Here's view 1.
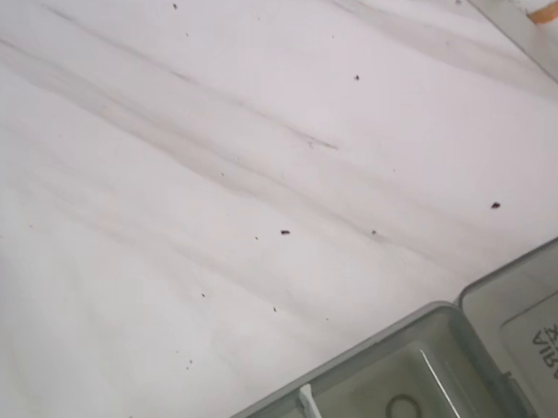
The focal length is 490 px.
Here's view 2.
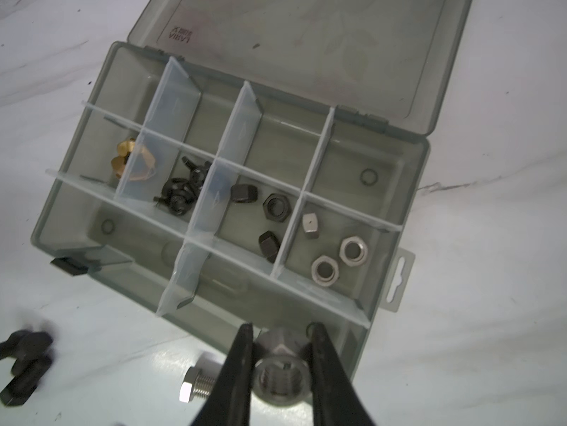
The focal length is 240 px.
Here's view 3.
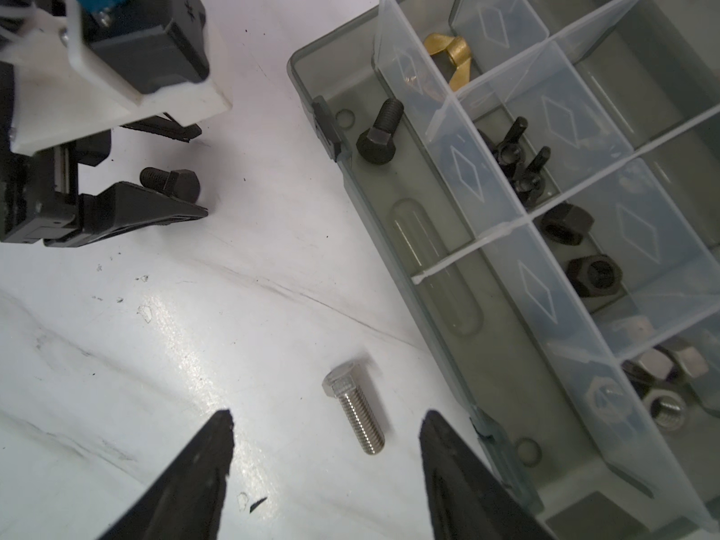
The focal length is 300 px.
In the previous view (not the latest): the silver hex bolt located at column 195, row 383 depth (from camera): 215 mm
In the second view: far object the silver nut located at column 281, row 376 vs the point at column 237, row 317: the point at column 237, row 317
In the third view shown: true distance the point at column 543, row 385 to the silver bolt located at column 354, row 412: 122 mm
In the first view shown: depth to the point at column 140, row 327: 225 mm
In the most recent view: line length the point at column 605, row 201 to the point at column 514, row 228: 62 mm
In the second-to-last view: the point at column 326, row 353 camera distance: 79 mm
